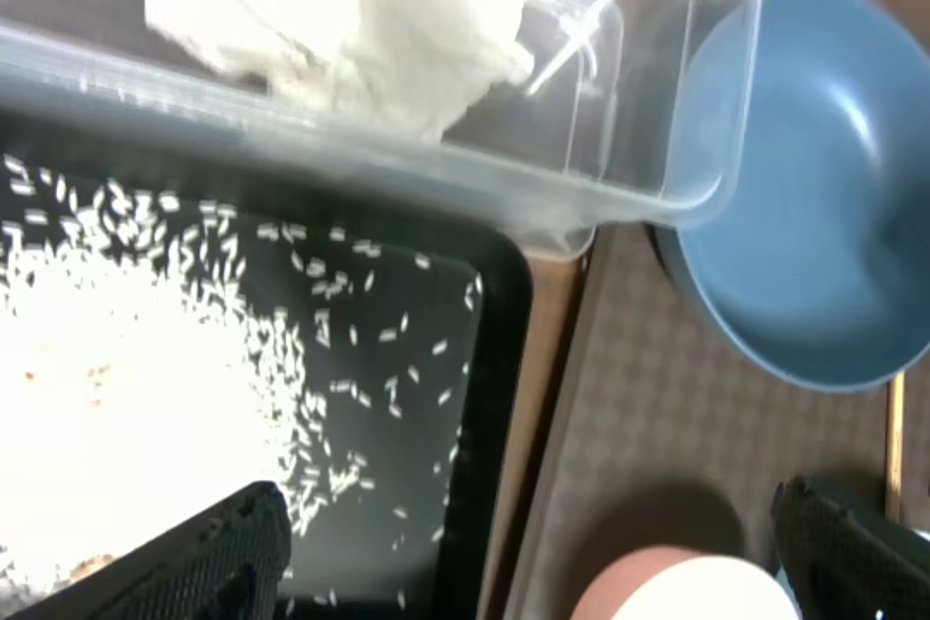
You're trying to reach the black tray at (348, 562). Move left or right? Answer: left
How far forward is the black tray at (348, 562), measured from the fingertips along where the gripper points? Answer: 0.098 metres
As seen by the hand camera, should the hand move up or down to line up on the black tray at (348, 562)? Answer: down
